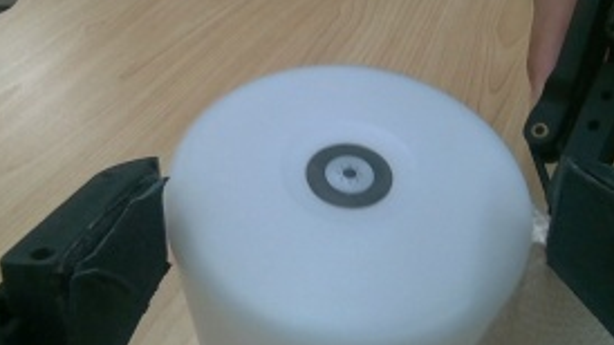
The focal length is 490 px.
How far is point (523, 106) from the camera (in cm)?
31.5
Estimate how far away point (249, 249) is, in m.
0.08
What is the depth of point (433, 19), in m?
0.38
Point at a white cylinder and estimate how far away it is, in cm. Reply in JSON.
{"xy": [348, 209], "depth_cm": 10.2}
